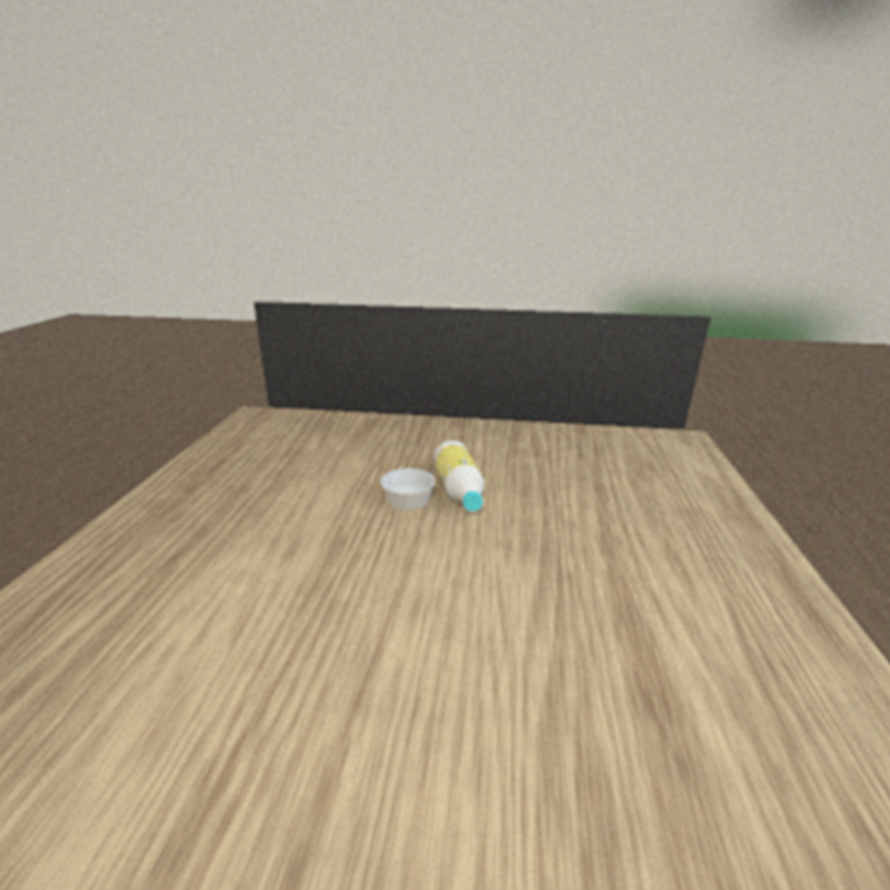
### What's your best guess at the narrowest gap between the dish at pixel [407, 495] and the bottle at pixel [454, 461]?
1.6cm.

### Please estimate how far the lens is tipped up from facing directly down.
66 deg.

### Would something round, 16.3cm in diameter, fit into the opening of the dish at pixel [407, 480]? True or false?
False.

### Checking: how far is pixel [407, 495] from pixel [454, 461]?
10.1cm.

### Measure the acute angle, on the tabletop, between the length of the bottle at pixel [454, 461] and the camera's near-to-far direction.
12 deg.

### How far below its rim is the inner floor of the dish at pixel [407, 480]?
2.7cm.

